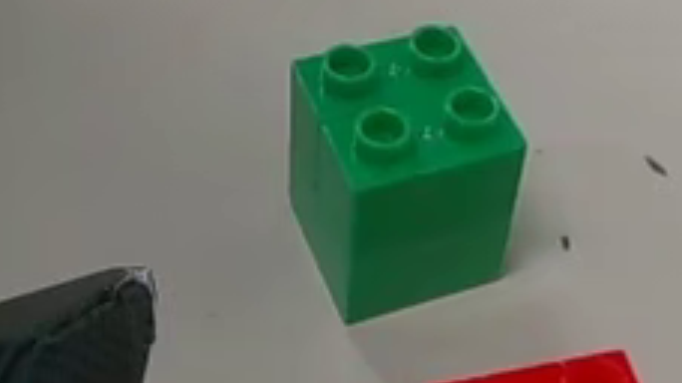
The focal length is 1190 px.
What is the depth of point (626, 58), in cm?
24.9
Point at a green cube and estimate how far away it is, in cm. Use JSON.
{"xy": [408, 148], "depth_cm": 18.0}
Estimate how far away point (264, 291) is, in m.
0.20
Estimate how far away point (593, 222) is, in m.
0.22
